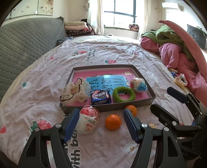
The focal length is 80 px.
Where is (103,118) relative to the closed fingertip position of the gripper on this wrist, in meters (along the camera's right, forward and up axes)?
(0.003, 0.080, -0.046)

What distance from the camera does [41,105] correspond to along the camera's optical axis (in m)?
0.230

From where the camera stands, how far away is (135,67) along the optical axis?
35.9cm

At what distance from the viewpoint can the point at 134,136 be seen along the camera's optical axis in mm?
70

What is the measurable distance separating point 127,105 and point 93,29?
255.8cm

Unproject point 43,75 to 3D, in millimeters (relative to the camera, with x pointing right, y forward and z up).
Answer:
(-326, 347, 70)

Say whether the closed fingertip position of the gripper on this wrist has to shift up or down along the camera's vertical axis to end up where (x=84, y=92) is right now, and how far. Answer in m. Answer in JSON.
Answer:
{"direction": "up", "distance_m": 0.024}

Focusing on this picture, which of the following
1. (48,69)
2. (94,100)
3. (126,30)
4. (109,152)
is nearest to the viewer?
(109,152)

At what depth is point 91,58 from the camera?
1.637 ft

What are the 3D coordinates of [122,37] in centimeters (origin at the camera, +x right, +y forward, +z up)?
(39.1, 131.4, 101.1)

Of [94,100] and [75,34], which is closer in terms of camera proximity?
[94,100]

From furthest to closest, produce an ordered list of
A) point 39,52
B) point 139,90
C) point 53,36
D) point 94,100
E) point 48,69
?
1. point 53,36
2. point 39,52
3. point 48,69
4. point 139,90
5. point 94,100

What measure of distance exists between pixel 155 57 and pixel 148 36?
1.146 ft

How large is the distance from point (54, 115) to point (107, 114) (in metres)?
0.163

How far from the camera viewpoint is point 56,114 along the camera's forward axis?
0.680 feet

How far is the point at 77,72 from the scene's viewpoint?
1.233ft

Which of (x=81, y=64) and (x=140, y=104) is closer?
(x=140, y=104)

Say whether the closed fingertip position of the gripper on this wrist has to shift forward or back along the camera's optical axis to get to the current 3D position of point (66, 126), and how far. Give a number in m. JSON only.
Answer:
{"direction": "back", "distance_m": 0.059}

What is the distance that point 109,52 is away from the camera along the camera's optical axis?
58.3cm

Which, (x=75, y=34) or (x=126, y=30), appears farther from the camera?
(x=126, y=30)

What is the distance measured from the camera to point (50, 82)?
310 mm

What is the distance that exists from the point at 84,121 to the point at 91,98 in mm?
85

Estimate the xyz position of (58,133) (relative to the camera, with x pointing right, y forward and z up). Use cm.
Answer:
(-4.3, 6.1, -4.4)

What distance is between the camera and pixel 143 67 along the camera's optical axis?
1.426 ft

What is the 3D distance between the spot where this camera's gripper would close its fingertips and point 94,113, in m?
0.053

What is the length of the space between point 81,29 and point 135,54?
5.007 ft

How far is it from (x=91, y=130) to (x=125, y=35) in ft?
10.098
